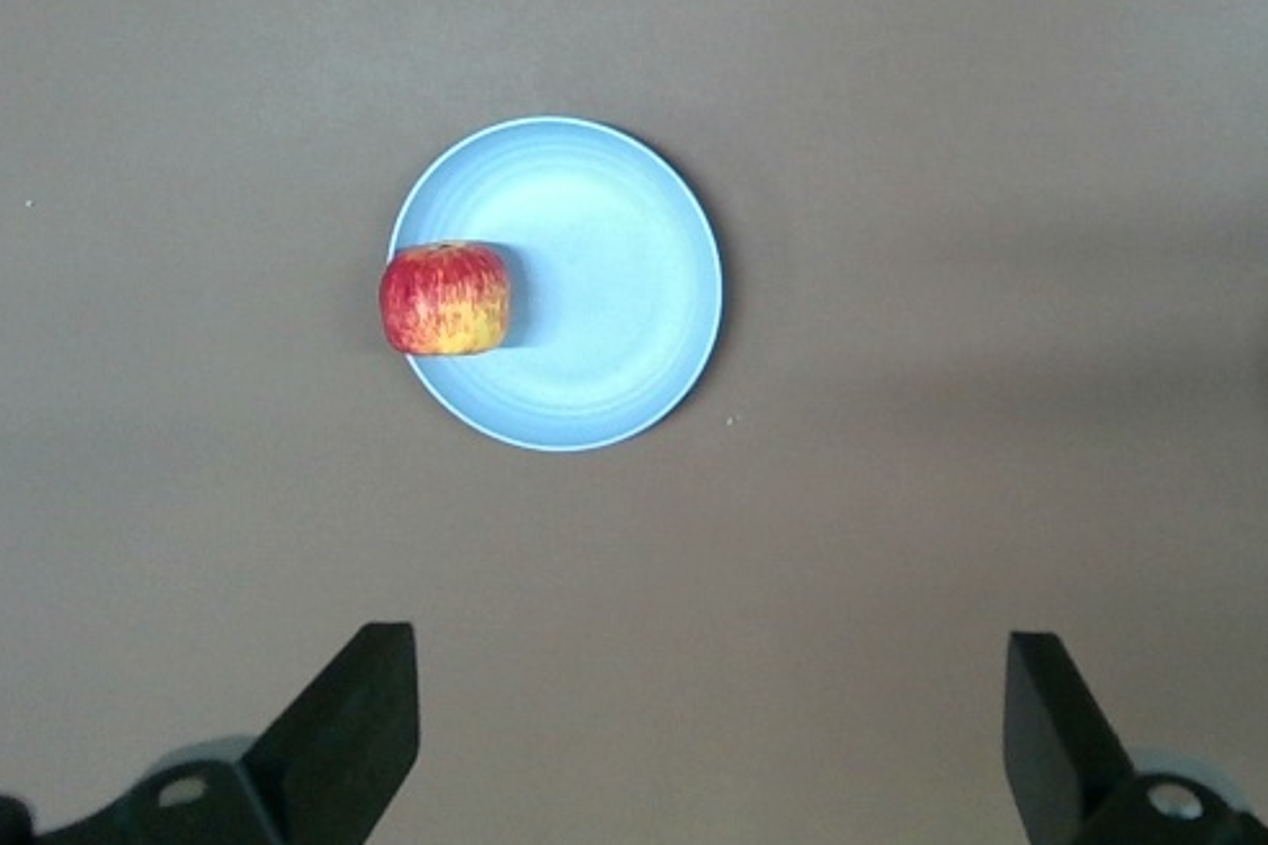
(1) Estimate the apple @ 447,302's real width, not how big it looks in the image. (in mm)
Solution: around 70mm
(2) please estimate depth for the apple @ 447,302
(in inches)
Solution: around 21.5in
